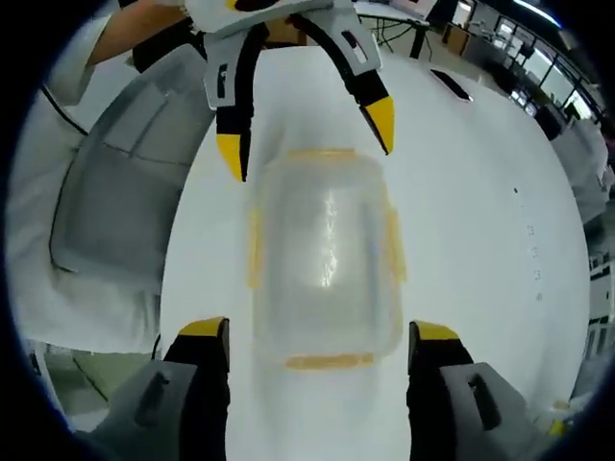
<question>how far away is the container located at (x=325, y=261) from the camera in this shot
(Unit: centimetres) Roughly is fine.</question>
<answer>about 22 cm</answer>
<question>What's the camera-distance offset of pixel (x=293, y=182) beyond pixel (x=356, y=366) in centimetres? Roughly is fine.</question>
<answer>about 7 cm</answer>
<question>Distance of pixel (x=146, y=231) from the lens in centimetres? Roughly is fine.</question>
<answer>about 21 cm</answer>
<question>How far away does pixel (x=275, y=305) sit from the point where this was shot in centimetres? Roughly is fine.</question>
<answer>about 20 cm</answer>
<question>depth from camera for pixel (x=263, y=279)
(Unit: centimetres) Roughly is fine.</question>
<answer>about 21 cm</answer>
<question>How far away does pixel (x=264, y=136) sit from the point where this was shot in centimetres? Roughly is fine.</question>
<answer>about 28 cm</answer>
